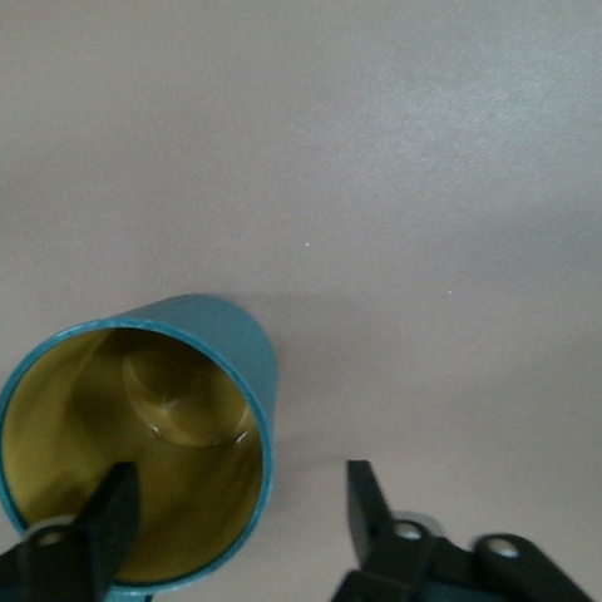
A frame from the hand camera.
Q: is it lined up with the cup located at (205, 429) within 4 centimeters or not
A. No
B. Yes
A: B
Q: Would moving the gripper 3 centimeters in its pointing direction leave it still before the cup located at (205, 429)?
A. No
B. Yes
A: B
